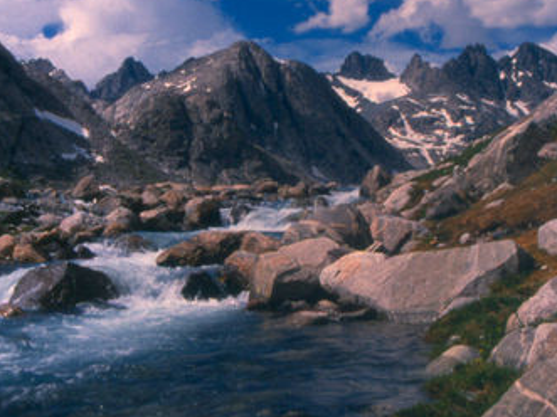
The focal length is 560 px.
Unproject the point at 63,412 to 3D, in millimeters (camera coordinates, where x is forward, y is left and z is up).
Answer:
(11960, 4647, -4406)

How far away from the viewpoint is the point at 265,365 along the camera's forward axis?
15.2 metres

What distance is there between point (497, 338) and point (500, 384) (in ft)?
8.35

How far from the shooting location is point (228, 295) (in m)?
25.1

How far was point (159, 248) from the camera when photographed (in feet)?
125

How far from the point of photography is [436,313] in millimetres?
18292

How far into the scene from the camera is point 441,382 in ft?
40.2

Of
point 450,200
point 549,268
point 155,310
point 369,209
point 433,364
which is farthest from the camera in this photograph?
point 369,209

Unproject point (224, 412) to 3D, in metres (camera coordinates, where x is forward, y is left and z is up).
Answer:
(11.65, 1.13, -4.23)

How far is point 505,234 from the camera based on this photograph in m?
24.4

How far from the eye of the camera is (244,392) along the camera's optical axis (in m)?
13.0

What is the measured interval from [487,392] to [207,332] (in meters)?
10.7

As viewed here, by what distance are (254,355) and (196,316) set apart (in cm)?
633

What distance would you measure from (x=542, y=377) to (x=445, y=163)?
4609 cm

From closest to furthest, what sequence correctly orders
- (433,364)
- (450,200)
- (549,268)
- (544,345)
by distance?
(544,345) → (433,364) → (549,268) → (450,200)

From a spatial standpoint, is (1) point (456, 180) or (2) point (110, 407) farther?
(1) point (456, 180)

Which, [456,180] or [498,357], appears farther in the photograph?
[456,180]

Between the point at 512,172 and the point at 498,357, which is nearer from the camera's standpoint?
the point at 498,357

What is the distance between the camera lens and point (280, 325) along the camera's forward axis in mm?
19743

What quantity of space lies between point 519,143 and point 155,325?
2512 cm

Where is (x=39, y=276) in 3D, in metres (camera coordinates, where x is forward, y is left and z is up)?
(23.29, 10.07, -2.88)

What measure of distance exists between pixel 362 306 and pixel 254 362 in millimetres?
5847

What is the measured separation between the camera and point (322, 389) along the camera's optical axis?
42.7 feet
